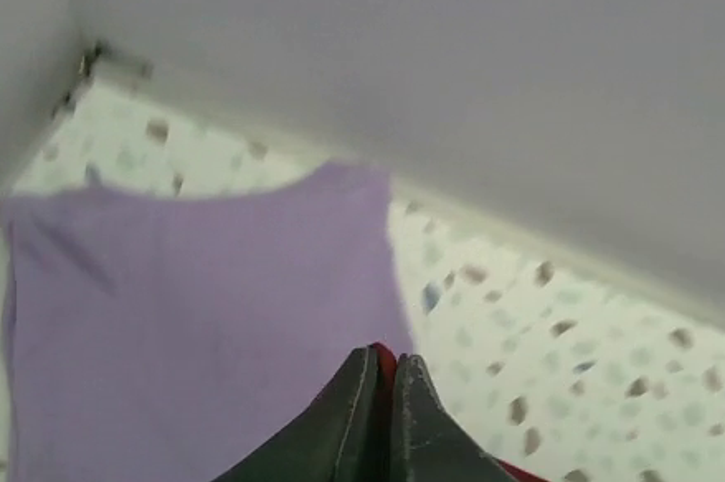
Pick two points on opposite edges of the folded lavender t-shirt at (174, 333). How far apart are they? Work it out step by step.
Physical size ≈ 23.7 cm
Endpoints: (5, 350), (403, 311)
Size in pixels = √((403 − 5)² + (350 − 311)²) = 400 px
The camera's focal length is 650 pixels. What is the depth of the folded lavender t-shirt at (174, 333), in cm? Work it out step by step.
Depth = focal length × physical size ÷ size in pixels = 650 × 23.7 ÷ 400 = 38.5 cm
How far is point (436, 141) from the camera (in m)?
0.51
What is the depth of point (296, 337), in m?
0.41
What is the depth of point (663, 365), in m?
0.51
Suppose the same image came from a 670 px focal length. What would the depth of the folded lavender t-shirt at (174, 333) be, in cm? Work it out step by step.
Depth = focal length × physical size ÷ size in pixels = 670 × 23.7 ÷ 400 = 39.7 cm
